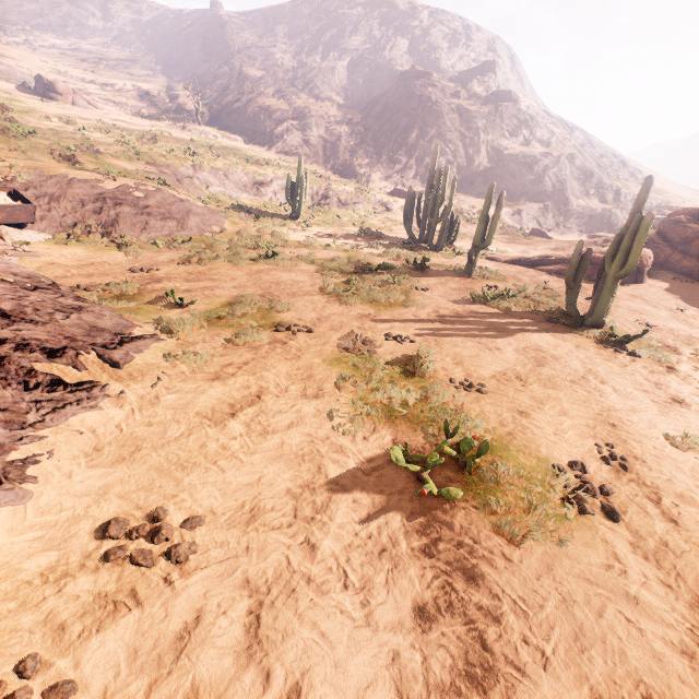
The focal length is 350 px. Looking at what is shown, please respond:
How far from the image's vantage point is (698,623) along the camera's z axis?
2.87m

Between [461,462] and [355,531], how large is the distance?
1.61 meters

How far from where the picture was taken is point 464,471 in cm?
420

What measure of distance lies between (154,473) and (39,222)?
13648 millimetres

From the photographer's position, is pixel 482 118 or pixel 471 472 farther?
pixel 482 118

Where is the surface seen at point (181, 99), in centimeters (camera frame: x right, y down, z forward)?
(-2919, -4345, 6084)

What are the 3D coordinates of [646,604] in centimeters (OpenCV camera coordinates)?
(251, 216, 296)

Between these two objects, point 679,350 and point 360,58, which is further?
point 360,58

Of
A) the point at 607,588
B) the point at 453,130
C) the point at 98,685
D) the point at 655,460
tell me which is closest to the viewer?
the point at 98,685

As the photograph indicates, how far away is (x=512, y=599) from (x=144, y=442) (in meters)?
3.94

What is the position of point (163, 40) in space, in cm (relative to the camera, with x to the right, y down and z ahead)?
(-4133, -6847, 7756)

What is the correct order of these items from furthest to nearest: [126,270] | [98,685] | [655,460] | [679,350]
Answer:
[126,270], [679,350], [655,460], [98,685]

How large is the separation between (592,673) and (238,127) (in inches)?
2667

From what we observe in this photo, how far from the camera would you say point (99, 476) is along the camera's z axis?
348 centimetres

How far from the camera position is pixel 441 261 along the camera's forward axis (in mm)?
16906

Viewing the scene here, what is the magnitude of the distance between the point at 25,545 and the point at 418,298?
32.7 ft

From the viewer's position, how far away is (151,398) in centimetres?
460

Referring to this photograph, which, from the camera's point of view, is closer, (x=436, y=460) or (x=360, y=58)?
(x=436, y=460)

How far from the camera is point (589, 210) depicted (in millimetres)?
41750

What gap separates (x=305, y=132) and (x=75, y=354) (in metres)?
58.8

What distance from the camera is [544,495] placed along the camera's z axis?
13.0ft

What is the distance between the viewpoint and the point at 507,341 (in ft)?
27.4

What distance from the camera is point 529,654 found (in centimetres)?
255
